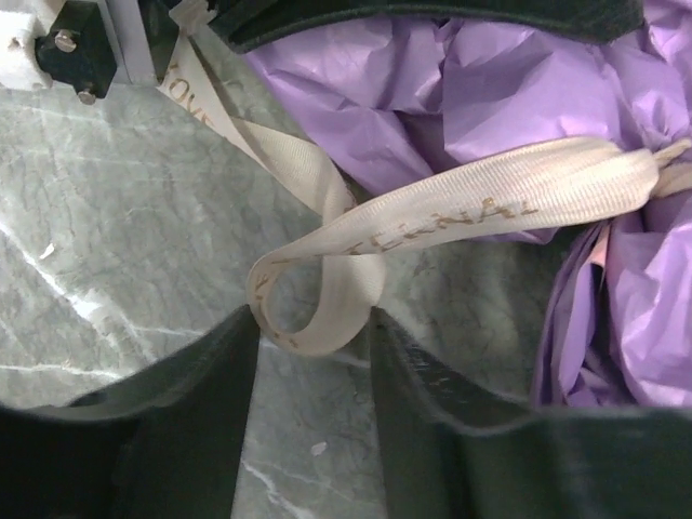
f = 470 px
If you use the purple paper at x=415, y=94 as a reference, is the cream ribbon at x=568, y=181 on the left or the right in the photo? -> right
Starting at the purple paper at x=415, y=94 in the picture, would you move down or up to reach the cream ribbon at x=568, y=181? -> down
